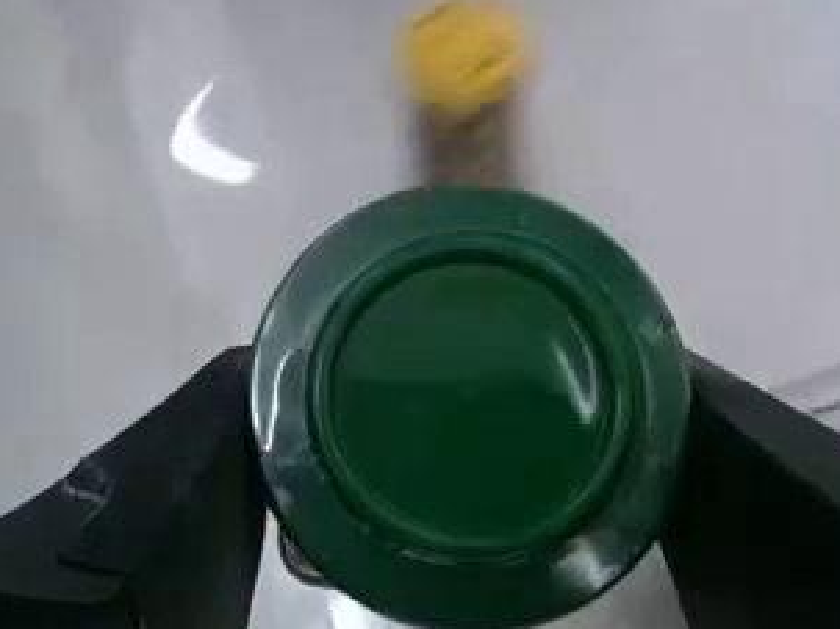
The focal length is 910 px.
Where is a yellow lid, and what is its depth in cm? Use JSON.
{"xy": [461, 37], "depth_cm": 34.4}
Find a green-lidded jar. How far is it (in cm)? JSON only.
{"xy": [467, 389], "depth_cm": 8.4}
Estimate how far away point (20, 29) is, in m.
0.520
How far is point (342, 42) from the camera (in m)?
0.487
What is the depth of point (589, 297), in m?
0.085
